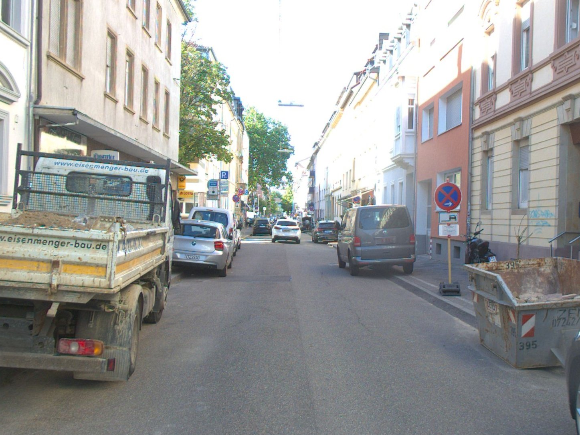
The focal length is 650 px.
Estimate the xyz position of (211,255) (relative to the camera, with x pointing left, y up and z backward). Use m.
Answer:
(2.04, -0.94, -17.00)

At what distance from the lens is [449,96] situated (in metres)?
24.4

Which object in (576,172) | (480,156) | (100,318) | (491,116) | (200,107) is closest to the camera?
(100,318)

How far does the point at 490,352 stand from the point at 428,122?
67.3ft

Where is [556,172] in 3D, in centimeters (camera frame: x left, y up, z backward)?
(-596, 96, -1430)

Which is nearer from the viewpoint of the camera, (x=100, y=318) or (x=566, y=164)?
(x=100, y=318)

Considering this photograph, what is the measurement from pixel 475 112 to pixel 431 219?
8.46 m

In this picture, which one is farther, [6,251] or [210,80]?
[210,80]

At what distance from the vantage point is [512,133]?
1715 cm

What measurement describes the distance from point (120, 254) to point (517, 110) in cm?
1410

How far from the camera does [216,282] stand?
16333 mm

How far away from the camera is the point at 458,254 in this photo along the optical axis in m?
22.2

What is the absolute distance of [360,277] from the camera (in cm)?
1826

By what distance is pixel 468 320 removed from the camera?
422 inches

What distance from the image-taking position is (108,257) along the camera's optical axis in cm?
482

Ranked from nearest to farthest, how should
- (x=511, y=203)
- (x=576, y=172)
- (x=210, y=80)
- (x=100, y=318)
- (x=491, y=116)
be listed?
(x=100, y=318), (x=576, y=172), (x=511, y=203), (x=491, y=116), (x=210, y=80)

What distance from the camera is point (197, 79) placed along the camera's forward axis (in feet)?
141

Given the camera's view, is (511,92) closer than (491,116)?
Yes

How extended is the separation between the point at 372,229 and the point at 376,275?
1.68 meters

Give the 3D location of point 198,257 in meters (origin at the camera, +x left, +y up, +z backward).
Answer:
(2.38, -0.99, -16.96)

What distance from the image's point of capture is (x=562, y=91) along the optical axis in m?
14.0

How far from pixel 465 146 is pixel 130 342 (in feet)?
56.4

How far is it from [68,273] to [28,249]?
32cm
